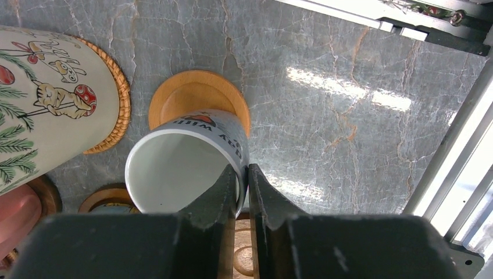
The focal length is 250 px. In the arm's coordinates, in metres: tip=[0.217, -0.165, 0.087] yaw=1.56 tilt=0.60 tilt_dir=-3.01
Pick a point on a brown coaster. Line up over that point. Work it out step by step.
Brown coaster: pixel (196, 90)
Where the gripper would land: (252, 133)
Offset right in the image ≈ -0.046 m
Offset up in the image ≈ 0.039 m
Image right, in the arm's axes = (cos(yaw), sin(yaw)) = (cos(1.56), sin(1.56)) = (0.011, 1.000)
Image up, in the arm's axes = (-sin(yaw), cos(yaw)) = (-1.000, 0.011)
Move = offset right × image right + offset up × image up = -0.046 × (0.011, 1.000) + 0.039 × (-1.000, 0.011) = (-0.040, -0.046) m
Goal = tip + move = (0.217, -0.165) + (-0.040, -0.046) = (0.177, -0.211) m
Distance to move = √((-0.040)² + (-0.046)²) = 0.061 m
Already lined up (within 0.02 m)? 0.061 ≥ 0.02, so no
